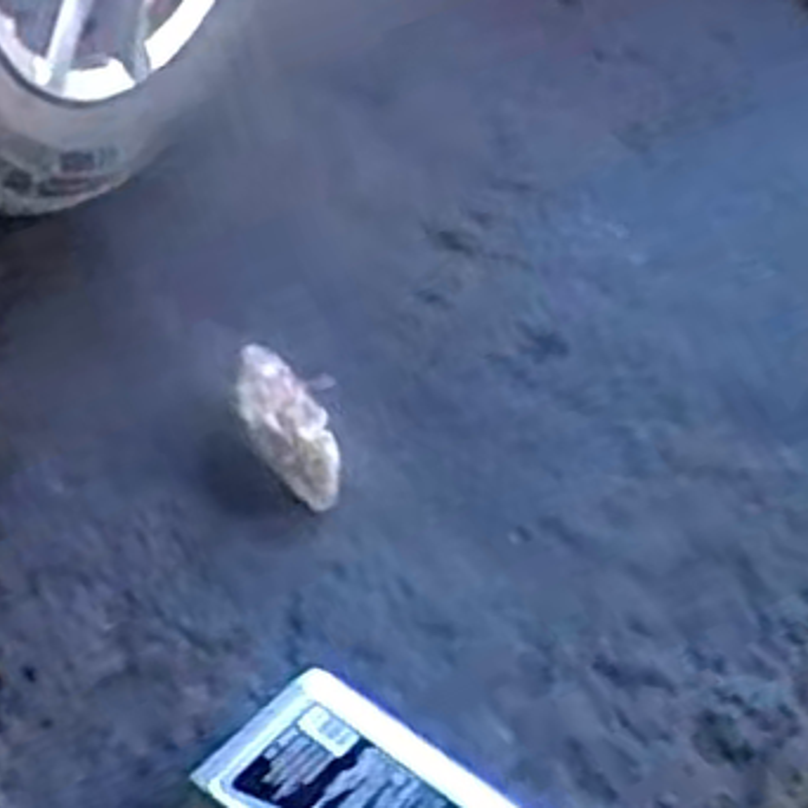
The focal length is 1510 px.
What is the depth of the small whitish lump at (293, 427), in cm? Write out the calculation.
Endpoints: (240, 352), (337, 502)
Actual size ≈ 12.8 cm
Size in the image = √((337 − 240)² + (502 − 352)²) = 179 px
Distance from the camera = focal length × actual size ÷ size in the image = 1510 × 12.8 ÷ 179 = 108.0 cm
